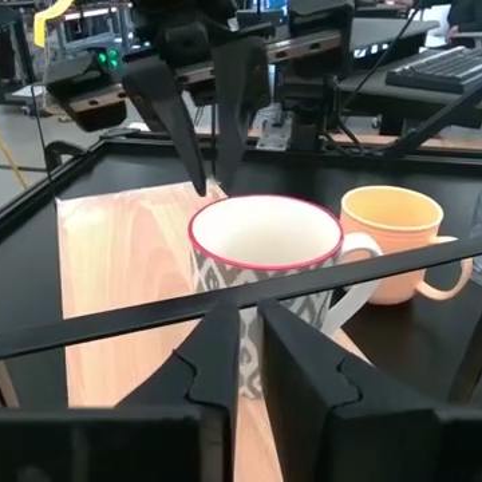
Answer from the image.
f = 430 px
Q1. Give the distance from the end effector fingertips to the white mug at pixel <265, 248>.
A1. The fingertips are 5.1 in from the white mug at pixel <265, 248>.

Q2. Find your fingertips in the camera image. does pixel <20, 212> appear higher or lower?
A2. Pixel <20, 212> is higher in the camera image.

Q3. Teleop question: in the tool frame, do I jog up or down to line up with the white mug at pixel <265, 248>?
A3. To aim directly at the white mug at pixel <265, 248>, the end effector must shift, in its own frame, down.

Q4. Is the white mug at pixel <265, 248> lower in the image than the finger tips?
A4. No.

